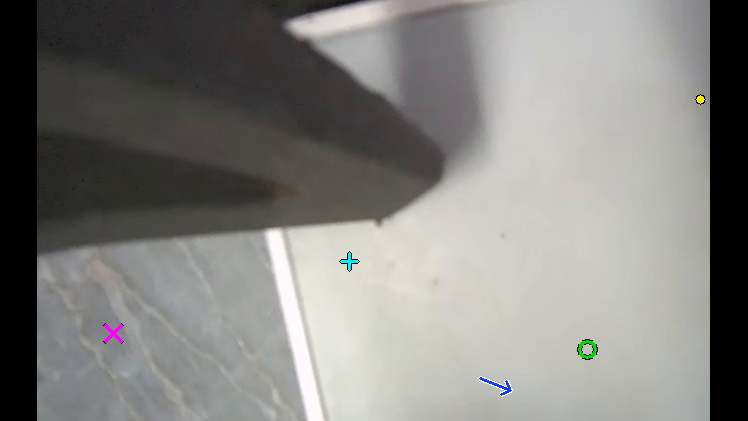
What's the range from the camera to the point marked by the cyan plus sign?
73mm
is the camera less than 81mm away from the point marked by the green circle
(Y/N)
Y
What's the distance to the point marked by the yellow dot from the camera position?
56mm
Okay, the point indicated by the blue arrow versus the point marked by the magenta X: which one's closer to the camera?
The point indicated by the blue arrow
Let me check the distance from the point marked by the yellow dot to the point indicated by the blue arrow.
44mm
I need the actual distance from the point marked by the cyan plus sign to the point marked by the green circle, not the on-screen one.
34mm
